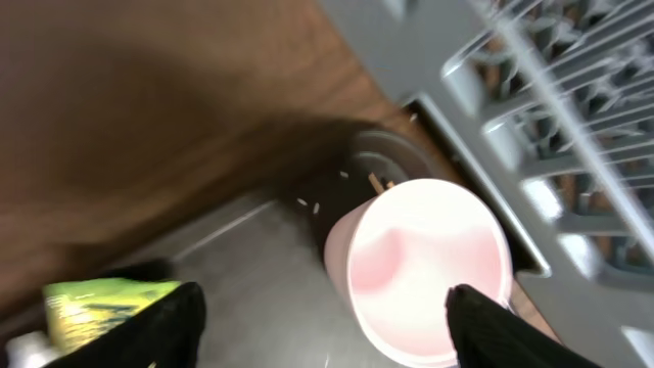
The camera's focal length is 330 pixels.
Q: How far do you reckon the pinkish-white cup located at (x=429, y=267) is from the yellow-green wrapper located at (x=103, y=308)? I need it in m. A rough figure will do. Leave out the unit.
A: 0.17
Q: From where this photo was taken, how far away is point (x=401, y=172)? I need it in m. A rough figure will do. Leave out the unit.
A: 0.23
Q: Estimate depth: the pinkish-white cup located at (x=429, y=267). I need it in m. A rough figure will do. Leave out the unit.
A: 0.19
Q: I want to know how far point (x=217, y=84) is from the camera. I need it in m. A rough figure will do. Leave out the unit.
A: 0.21
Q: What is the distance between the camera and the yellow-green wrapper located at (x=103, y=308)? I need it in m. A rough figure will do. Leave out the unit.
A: 0.17
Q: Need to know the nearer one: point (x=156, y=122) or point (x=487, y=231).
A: point (x=487, y=231)
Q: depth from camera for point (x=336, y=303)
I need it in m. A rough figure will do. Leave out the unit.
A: 0.21
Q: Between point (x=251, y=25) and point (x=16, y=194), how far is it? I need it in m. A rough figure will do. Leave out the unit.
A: 0.17
